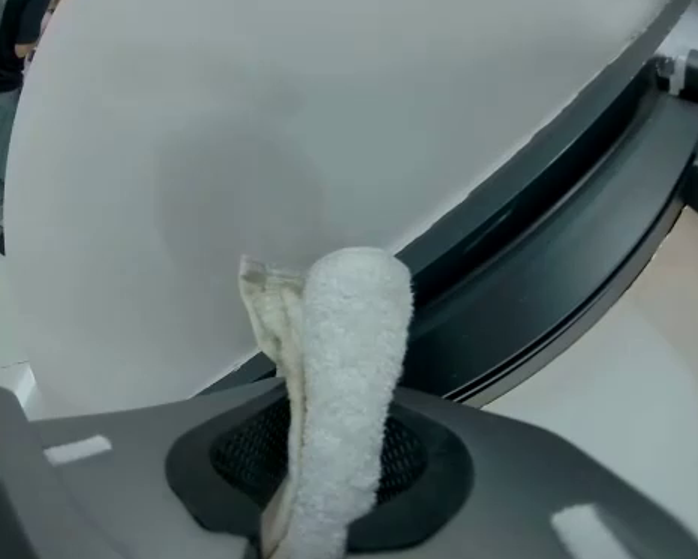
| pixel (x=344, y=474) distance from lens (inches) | 2.8 |
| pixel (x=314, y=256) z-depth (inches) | 5.8 |
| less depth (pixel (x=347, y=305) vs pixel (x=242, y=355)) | pixel (x=347, y=305) |
